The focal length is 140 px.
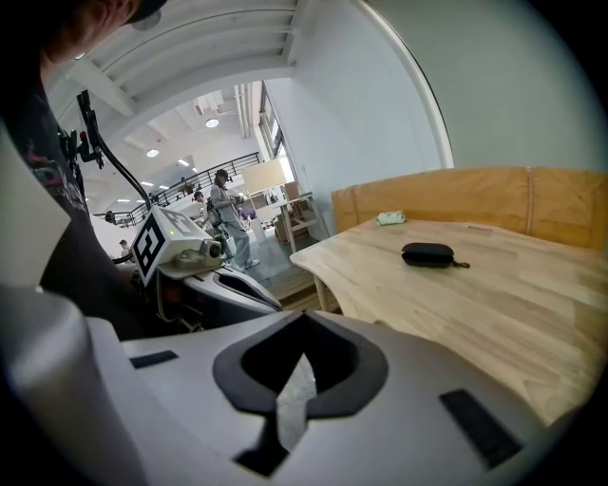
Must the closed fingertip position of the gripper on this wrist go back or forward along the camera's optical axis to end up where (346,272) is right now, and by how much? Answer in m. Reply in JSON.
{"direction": "forward", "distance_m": 0.393}

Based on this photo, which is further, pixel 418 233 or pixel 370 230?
pixel 370 230

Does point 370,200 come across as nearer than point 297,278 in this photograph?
Yes

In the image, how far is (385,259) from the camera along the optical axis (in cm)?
49.0

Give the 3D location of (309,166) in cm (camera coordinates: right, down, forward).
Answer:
(8.0, -108.1, 194.9)

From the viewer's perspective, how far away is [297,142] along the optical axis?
1992mm

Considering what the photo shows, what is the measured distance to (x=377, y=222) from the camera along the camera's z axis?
816 mm

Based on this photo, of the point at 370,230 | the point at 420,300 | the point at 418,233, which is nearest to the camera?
the point at 420,300

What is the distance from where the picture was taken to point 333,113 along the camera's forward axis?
42.42 inches

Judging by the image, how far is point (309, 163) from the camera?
1.92m

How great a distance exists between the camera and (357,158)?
1083 millimetres

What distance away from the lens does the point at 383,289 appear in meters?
0.36

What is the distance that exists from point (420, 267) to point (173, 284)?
568mm

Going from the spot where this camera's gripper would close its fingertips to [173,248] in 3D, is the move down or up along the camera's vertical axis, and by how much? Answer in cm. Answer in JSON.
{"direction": "up", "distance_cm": 4.6}

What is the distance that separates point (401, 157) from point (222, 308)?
3.560 ft

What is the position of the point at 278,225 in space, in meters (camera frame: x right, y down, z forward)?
(-0.435, -0.270, 2.473)

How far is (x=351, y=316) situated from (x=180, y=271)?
0.35 metres

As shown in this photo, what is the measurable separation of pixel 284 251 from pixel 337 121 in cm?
188.2

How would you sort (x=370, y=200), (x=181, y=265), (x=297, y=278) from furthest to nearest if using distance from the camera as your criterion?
(x=297, y=278) > (x=370, y=200) > (x=181, y=265)

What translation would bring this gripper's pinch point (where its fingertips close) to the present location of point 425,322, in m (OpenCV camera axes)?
(0.265, 0.121, 0.120)

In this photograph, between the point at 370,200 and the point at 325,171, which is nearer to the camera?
the point at 370,200

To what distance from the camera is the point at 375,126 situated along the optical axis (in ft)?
2.57

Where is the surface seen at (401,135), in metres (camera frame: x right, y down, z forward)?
(0.588, -0.638, 0.649)

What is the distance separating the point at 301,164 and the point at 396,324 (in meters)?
2.37

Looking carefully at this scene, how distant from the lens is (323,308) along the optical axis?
91.9cm

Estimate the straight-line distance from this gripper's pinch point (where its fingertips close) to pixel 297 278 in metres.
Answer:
1.46

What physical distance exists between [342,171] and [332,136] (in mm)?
378
